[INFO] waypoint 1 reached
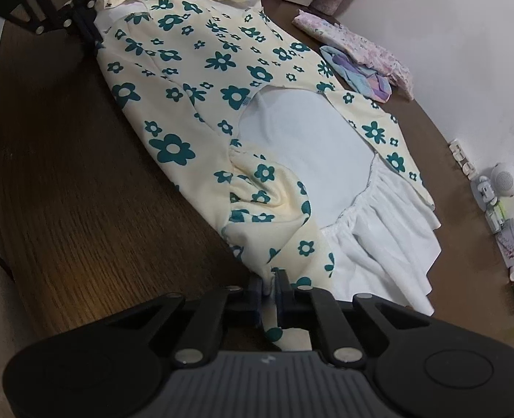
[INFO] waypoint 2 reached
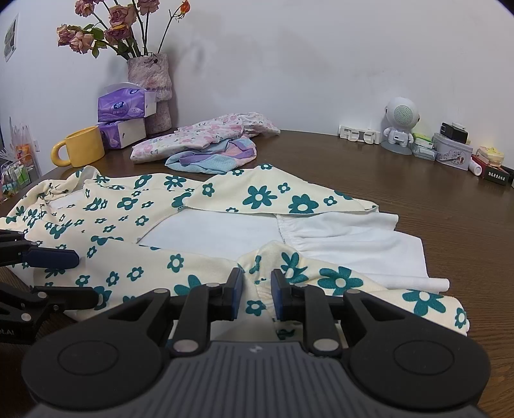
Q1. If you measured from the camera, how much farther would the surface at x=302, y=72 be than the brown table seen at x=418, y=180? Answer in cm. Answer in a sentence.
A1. The gap is 17.2 cm.

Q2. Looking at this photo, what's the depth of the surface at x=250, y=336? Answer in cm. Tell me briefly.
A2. Around 11.3 cm.

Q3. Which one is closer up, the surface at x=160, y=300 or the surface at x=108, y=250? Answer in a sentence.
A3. The surface at x=160, y=300 is closer.

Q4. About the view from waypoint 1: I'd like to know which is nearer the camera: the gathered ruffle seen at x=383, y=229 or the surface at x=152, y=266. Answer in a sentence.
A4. The surface at x=152, y=266 is nearer the lens.

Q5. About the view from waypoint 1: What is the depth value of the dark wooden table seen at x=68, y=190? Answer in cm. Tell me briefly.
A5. Approximately 15.1 cm.

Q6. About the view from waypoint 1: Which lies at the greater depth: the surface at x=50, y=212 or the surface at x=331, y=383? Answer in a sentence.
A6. It's the surface at x=50, y=212.

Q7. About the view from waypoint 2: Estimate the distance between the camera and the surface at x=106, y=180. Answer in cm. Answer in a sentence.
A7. The camera is 33.1 cm from the surface at x=106, y=180.

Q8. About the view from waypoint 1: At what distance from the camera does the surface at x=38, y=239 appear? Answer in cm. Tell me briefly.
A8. 12.8 cm or so.

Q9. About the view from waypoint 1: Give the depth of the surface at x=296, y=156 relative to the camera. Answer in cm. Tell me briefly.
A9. About 25.2 cm.

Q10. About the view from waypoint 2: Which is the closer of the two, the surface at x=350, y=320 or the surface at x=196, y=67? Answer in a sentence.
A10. The surface at x=350, y=320 sits closer.

